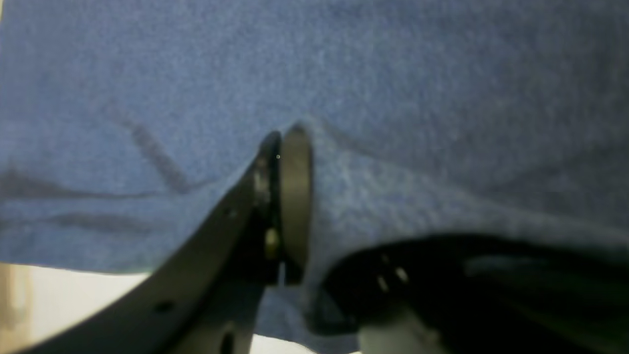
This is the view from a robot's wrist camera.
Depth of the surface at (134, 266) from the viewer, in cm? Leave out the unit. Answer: 28.0
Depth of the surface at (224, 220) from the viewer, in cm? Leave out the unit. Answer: 8.0
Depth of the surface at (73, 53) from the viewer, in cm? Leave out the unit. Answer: 36.1
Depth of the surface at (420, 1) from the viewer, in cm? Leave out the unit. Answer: 20.5
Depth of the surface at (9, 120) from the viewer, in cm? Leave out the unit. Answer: 41.0
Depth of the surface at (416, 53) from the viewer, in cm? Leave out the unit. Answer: 20.3
